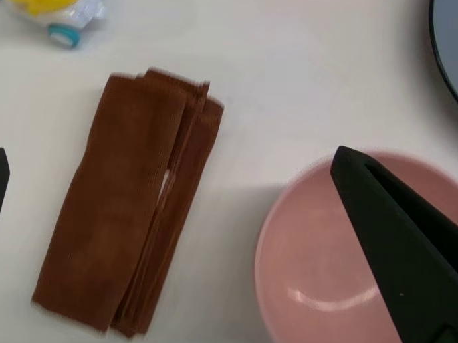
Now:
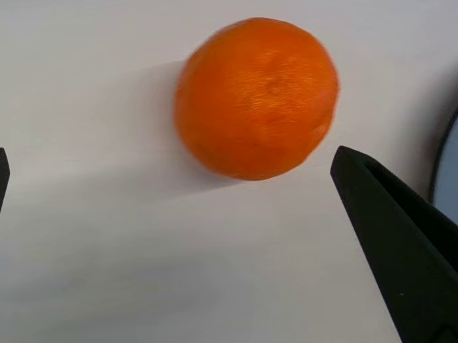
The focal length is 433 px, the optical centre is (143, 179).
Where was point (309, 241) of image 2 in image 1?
[347, 31]
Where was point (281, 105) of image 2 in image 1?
out of view
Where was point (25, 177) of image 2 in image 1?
out of view
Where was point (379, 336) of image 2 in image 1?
[393, 105]
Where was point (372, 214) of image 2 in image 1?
on the gripper
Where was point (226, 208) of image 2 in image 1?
[292, 2]
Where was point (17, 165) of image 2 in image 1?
out of view
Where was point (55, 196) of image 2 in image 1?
out of view
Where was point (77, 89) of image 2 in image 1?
out of view
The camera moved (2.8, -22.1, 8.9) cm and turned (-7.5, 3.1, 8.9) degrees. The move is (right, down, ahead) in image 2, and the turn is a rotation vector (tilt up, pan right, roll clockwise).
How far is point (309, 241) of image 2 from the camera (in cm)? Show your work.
Same point in image 1: (347, 31)
Lens distortion: small
Corrected for the turn = (347, 31) rotated by (7.5, -3.1, -8.9) degrees = (300, -61)
Shift in y = -61 − 241 = -302 px
Pixels from centre = -61 − 179 = -240 px
Depth = (focal length × move down − pixels from centre × move ahead) ÷ shift = (433 × (-22.1) − (-240) × 8.9) ÷ (-302) = (-9569.3 − (-2136)) ÷ (-302) = -7433.3 ÷ (-302) = 24.6 cm
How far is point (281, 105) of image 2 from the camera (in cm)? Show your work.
Same point in image 1: out of view, so can't triangulate
Depth by eye ≈ 17.1 cm
